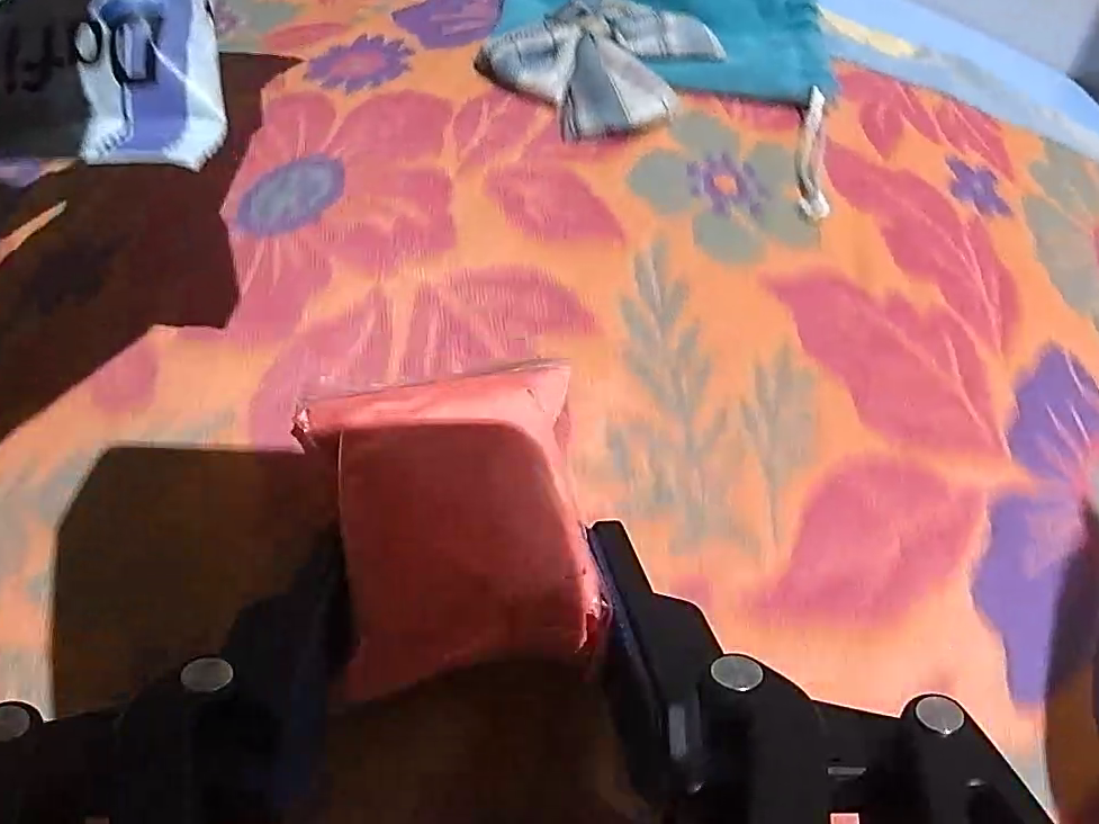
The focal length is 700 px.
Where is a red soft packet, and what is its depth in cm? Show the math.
Pixel: (460, 524)
Opposite edges: (344, 544), (577, 510)
Apparent span = sqrt((577 - 344)^2 + (544 - 510)^2) = 235 px
True span: about 3.7 cm
Distance from the camera = focal length * true span / apparent span = 700 * 3.7 / 235 = 11.0 cm
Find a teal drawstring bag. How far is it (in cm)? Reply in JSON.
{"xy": [754, 7], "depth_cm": 22.8}
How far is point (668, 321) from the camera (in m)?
0.161
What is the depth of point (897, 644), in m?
0.110
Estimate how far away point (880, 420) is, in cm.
14.1
